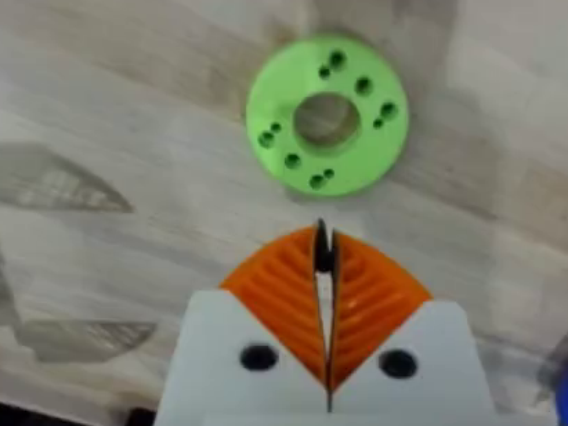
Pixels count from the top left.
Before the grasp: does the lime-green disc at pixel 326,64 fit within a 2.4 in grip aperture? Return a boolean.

false

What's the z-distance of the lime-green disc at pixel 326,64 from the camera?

Looks like 10.1 in.

